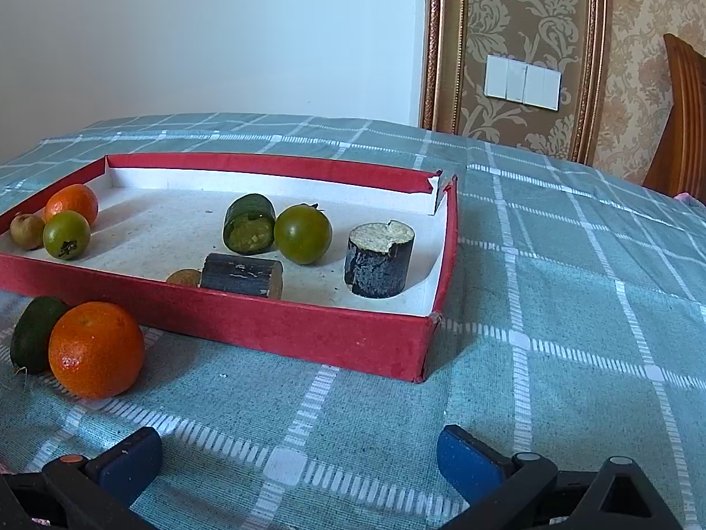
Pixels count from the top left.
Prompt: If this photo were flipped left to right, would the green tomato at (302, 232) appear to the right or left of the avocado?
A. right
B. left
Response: B

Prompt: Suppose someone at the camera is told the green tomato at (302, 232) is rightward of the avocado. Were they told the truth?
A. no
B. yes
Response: B

